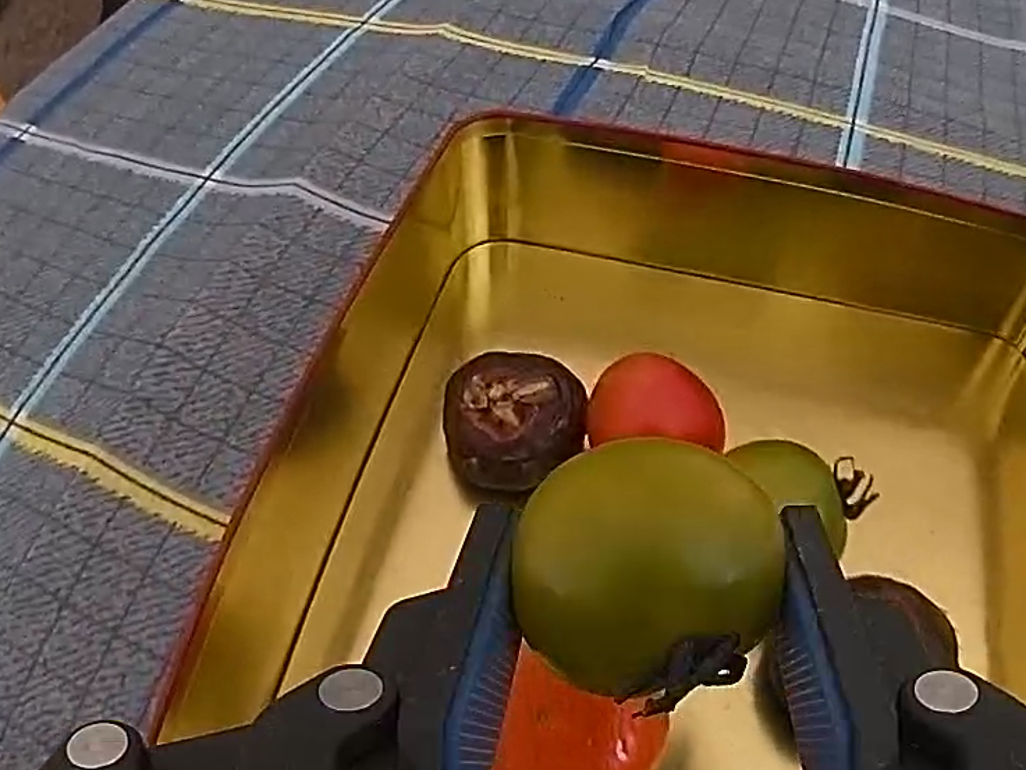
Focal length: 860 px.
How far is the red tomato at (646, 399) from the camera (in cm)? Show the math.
Actual size ~ 2.9 cm
Edge pixels: (591, 397), (717, 403)
Size in pixels = sqrt((717 - 591)**2 + (403 - 397)**2) = 126 px
Distance = focal length * actual size / size in pixels = 860 * 2.9 / 126 = 19.8 cm
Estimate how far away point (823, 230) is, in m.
0.228
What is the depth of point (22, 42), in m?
1.154
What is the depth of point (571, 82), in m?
0.317
